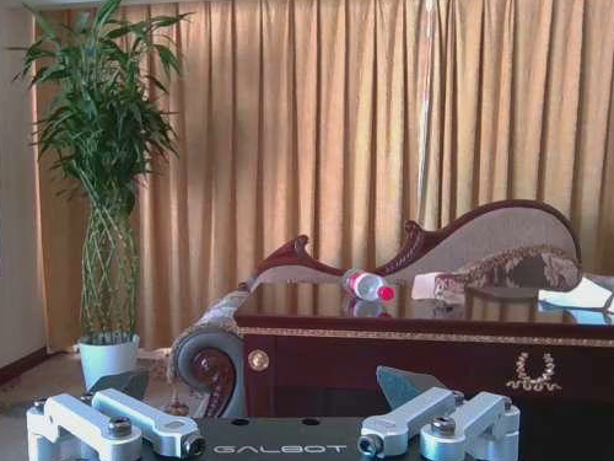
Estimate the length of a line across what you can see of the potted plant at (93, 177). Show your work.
True size ≈ 188.1 cm
Edges: (84, 380), (102, 5)
Apparent size = √((102 - 84)² + (380 - 5)²) = 375 px
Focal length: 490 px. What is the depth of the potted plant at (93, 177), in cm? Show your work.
Distance = focal length · true size / apparent size = 490 · 188.1 / 375 = 245.8 cm
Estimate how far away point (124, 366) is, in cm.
254.2
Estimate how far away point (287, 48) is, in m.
2.990
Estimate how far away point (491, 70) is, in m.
2.864
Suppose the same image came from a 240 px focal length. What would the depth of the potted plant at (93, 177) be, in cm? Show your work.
Distance = focal length · true size / apparent size = 240 · 188.1 / 375 = 120.4 cm
